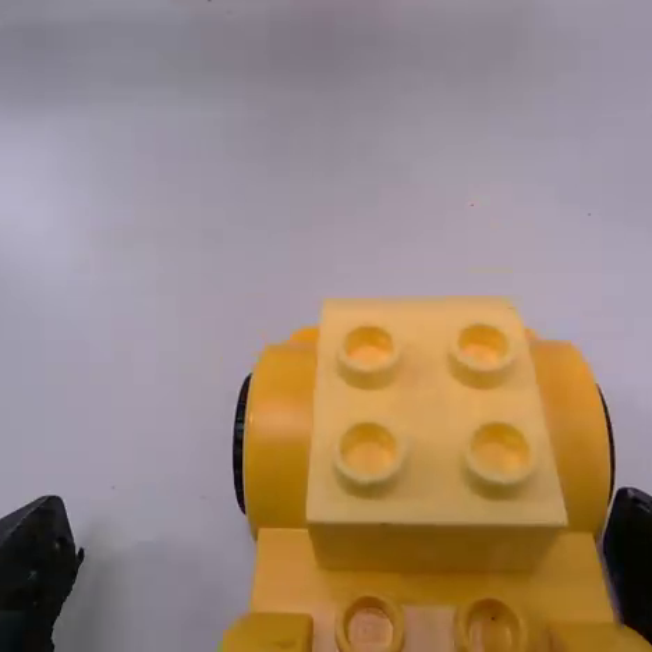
* **tool-frame move to the separate yellow block at (435, 471):** 1.2 cm right; 2.5 cm up; 1.6 cm back
